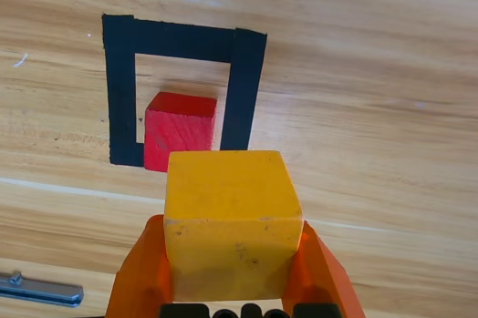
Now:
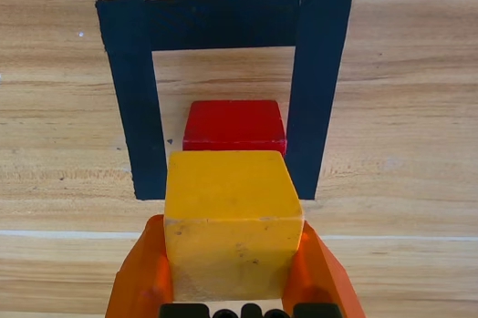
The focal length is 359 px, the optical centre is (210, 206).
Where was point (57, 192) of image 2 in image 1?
[50, 150]
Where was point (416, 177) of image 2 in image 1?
[314, 170]
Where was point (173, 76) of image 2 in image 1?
[147, 72]
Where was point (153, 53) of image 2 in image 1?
[136, 54]
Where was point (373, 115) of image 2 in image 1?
[282, 119]
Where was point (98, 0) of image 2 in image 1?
[103, 14]
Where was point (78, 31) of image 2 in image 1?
[87, 32]
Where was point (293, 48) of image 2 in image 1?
[229, 64]
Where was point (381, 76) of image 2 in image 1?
[287, 91]
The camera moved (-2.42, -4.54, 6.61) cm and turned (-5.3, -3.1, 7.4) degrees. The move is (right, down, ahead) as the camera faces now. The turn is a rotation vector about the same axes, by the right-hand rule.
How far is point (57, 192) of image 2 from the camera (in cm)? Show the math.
In image 1: (50, 150)
Lens distortion: small
Without the rotation = (50, 150) rotated by (5.3, 3.1, -7.4) degrees = (62, 137)
Parallax in y = 137 - 192 = -55 px
Pixels from centre = 137 - 206 = -69 px
Depth = (focal length * move down - pixels from centre * move ahead) / parallax = (359 * (-4.54) - (-69) * 6.61) / (-55) = (-1629.86 - (-456.09)) / (-55) = -1173.77 / (-55) = 21.3 cm
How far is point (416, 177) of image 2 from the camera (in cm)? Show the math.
In image 1: (314, 170)
Lens distortion: small
Without the rotation = (314, 170) rotated by (5.3, 3.1, -7.4) degrees = (329, 120)
Parallax in x = 329 - 416 = -87 px
Pixels from centre = 329 - 210 = 119 px
Depth = (focal length * move right - pixels from centre * move ahead) / parallax = (359 * (-2.42) - 119 * 6.61) / (-87) = (-868.78 - 786.59) / (-87) = -1655.37 / (-87) = 19.0 cm
